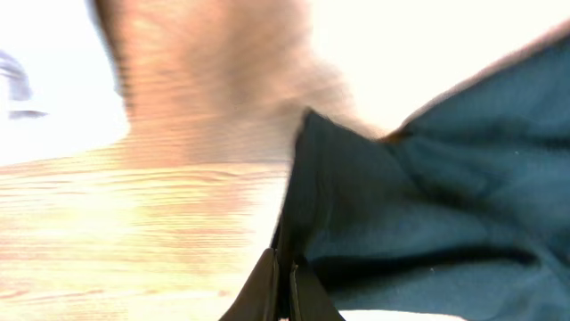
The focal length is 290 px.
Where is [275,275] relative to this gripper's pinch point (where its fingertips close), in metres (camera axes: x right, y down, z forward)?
(-0.002, -0.004, -0.021)

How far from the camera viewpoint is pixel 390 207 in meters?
0.225

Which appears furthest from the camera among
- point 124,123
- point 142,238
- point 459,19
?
point 142,238

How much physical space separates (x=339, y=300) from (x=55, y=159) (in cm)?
28.4

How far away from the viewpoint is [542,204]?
0.221m

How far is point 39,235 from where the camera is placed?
1.020 feet

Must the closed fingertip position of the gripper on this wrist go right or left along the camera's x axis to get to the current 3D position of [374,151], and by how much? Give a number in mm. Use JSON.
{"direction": "right", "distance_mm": 68}

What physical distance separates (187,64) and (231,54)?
0.034 metres

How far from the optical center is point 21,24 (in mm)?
149

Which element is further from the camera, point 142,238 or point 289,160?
point 142,238

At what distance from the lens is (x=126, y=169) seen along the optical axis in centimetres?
25.9

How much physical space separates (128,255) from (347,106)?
0.278 m

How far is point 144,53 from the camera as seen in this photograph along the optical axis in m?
0.208

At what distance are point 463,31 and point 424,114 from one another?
5.6 cm

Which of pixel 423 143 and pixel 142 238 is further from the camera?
pixel 142 238

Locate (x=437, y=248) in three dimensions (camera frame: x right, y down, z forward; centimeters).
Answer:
(12.2, 7.0, 23.1)

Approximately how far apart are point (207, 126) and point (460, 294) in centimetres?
25.5

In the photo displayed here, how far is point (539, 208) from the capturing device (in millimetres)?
223

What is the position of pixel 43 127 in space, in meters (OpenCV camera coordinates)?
(-0.163, -0.023, 0.192)

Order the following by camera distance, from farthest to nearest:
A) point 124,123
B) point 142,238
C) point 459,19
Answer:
1. point 142,238
2. point 124,123
3. point 459,19

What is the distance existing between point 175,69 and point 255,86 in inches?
2.38

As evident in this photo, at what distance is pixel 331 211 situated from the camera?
23.1 centimetres

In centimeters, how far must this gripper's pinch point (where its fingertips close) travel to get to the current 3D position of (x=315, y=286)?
2.8

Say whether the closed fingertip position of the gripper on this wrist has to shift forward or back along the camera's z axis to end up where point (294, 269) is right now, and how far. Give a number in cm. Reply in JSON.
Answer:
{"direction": "back", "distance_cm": 1.8}

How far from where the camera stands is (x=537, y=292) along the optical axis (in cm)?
24.6

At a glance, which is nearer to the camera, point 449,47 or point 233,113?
point 449,47

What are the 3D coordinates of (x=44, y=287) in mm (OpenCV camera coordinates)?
(-300, 156, 355)
